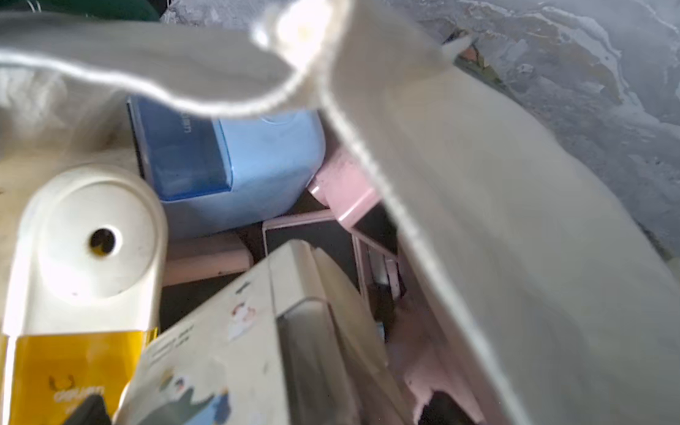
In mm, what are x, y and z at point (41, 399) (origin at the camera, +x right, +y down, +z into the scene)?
(-96, 56, 121)

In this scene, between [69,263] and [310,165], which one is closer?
[69,263]

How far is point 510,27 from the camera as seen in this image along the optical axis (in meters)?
0.305

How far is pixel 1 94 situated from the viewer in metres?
0.109

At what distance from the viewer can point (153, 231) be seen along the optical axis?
131 millimetres

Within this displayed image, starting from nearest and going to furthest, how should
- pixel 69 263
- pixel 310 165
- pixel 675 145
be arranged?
pixel 69 263 → pixel 310 165 → pixel 675 145

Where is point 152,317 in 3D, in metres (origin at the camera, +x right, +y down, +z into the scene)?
(-0.065, 0.034, 0.136)

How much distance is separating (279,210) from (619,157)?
0.652 ft

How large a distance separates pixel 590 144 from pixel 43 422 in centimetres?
29.7

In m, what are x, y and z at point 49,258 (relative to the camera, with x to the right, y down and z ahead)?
(-0.091, 0.014, 0.117)

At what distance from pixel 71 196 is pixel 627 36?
32.0cm

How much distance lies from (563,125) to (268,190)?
20.0 centimetres

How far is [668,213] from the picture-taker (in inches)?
9.75

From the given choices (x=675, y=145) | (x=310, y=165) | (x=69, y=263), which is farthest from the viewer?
(x=675, y=145)

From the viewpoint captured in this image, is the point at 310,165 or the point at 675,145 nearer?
the point at 310,165

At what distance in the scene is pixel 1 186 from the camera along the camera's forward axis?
12.8 cm

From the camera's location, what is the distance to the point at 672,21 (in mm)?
277

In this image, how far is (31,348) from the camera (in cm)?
12.0

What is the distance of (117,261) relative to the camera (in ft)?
0.411

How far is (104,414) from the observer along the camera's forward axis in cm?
8.7

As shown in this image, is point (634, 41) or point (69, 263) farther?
point (634, 41)

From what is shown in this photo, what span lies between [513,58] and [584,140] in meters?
0.069

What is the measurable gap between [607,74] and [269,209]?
0.227m
